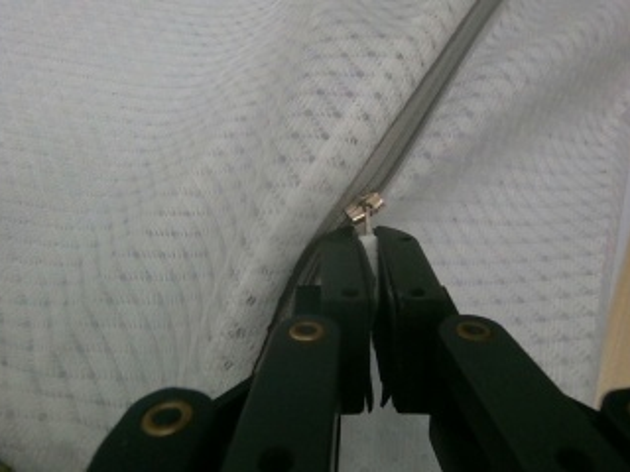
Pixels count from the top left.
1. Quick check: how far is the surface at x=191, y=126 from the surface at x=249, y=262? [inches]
3.1 inches
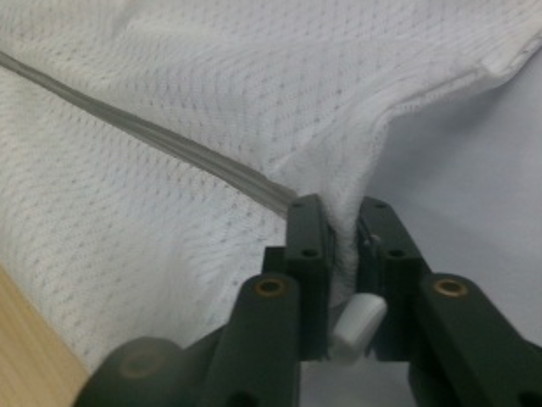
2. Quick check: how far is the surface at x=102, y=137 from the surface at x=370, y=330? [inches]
6.5 inches
